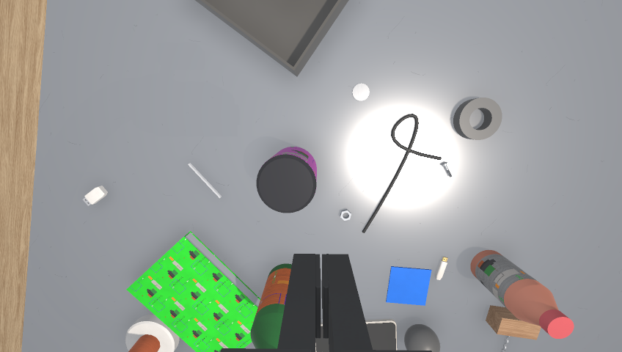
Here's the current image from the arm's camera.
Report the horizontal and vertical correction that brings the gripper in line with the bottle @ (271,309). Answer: 59 mm to the left / 175 mm down
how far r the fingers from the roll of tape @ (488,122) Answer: 406 mm
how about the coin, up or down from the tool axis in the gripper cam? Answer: up
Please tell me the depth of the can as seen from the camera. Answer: 329 mm
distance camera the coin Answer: 410 mm
